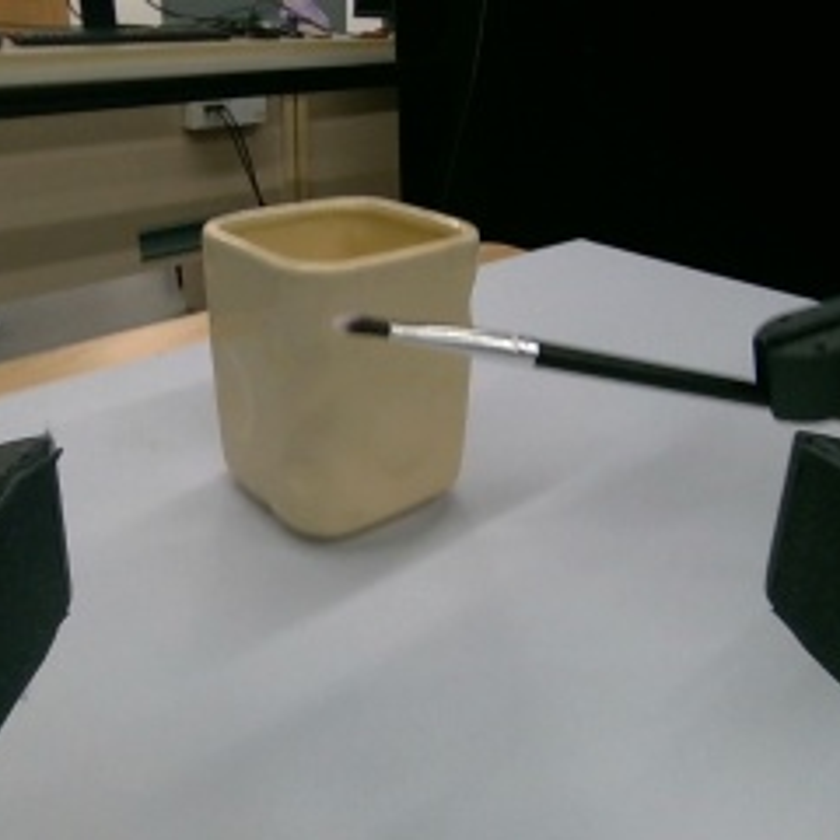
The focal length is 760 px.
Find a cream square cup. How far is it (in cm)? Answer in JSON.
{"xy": [341, 404], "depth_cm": 25.5}
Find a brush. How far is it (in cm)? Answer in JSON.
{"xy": [607, 369], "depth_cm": 20.5}
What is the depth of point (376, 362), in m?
0.256
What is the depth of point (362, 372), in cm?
25.5
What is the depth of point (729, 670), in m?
0.231
